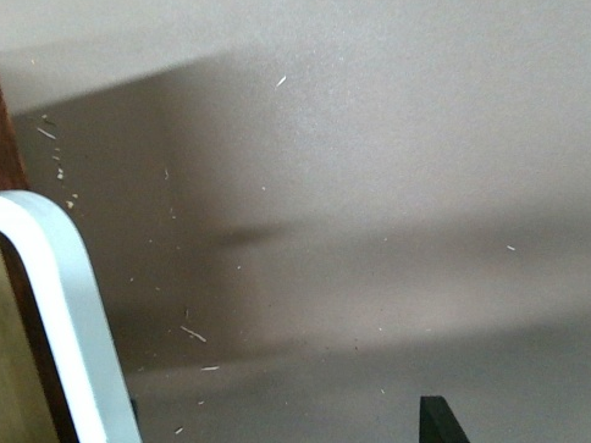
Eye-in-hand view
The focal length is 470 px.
Need the closer of the white bar at (71, 338) and the spot at pixel (148, 5) to the camera. Answer in a sentence.
Checking the white bar at (71, 338) against the spot at pixel (148, 5), the one with less depth is the white bar at (71, 338).
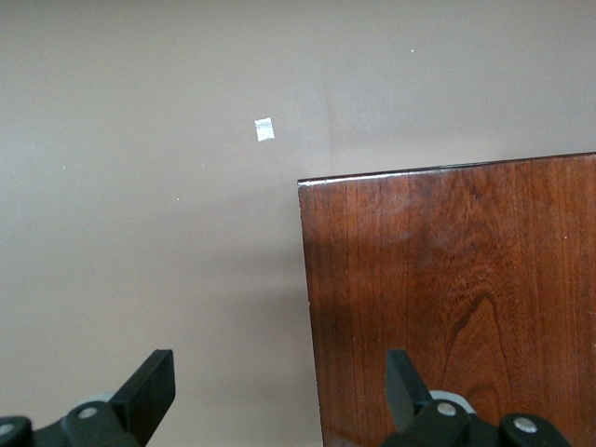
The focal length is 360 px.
Need the closer of the spot at pixel (42, 304) and the box at (447, 290) to the camera. Answer in a sentence.
Checking the spot at pixel (42, 304) against the box at (447, 290), the one with less depth is the box at (447, 290).
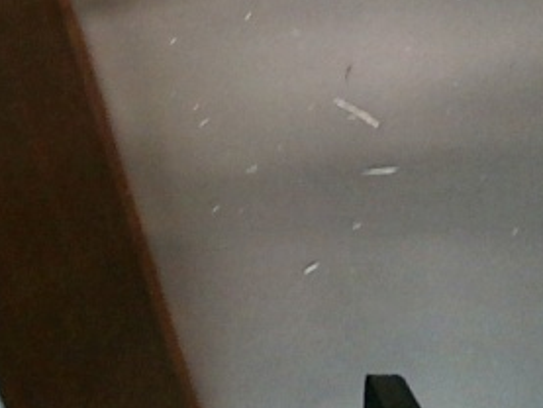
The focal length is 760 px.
Need the closer of the box at (6, 152) and the spot at pixel (502, 350) to the camera. Answer in a sentence.
Checking the box at (6, 152) against the spot at pixel (502, 350), the one with less depth is the box at (6, 152).
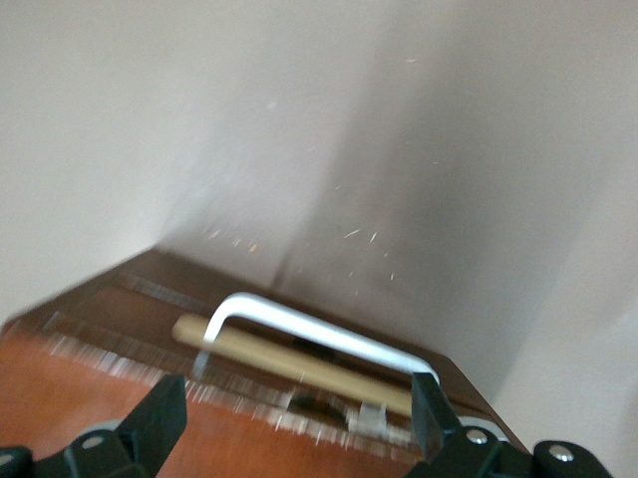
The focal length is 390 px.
Need the closer of the handle at (320, 338) and the spot at pixel (133, 123) to the camera. Answer in a sentence.
Checking the handle at (320, 338) against the spot at pixel (133, 123), the one with less depth is the handle at (320, 338).
